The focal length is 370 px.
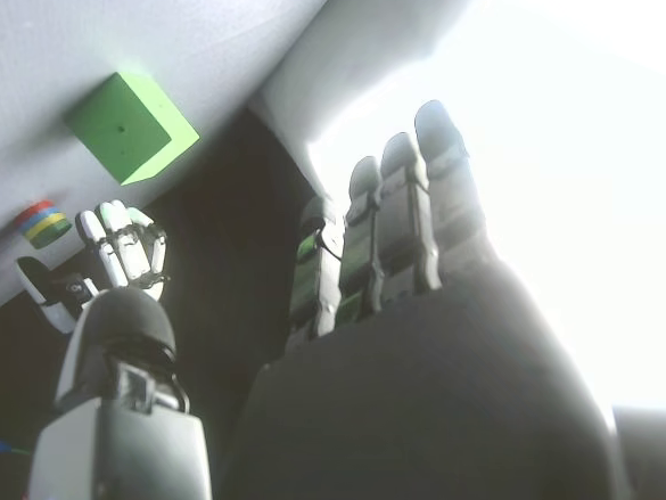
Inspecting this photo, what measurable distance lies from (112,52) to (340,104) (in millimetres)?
347

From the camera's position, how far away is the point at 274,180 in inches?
36.07

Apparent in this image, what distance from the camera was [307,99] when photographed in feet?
1.980

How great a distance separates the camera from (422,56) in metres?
0.494

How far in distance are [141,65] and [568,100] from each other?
0.461m

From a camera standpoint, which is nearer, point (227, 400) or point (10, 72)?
point (10, 72)

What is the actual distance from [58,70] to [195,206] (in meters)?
0.693

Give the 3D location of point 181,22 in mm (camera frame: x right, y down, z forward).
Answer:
(-121, -183, 314)

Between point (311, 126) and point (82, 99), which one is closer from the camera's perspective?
point (82, 99)

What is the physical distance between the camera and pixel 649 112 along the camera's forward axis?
0.412 meters

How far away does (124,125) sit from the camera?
316 mm

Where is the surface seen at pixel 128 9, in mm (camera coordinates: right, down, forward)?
(-133, -156, 255)

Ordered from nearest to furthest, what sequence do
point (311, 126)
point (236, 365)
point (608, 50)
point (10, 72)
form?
point (10, 72) < point (608, 50) < point (311, 126) < point (236, 365)

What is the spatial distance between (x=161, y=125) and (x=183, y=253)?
654mm

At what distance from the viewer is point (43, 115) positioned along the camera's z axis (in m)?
0.291

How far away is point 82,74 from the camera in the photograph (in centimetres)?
28.1

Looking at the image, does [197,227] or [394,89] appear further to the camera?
[197,227]

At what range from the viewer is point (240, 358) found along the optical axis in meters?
0.868

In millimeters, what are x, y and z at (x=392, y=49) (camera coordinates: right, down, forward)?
(78, -263, 506)

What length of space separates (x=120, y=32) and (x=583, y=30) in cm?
45.7

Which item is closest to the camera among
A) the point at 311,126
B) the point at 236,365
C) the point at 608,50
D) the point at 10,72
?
the point at 10,72

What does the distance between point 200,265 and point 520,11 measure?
78.0 centimetres

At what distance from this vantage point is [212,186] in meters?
0.936
